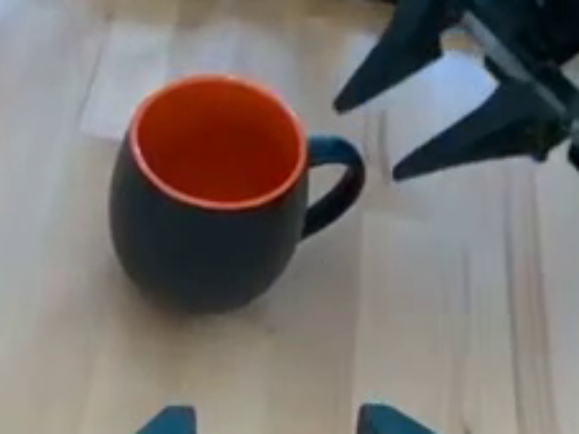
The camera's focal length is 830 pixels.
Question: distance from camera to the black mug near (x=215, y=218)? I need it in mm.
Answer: 371 millimetres

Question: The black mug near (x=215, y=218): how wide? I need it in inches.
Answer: 4.4 inches

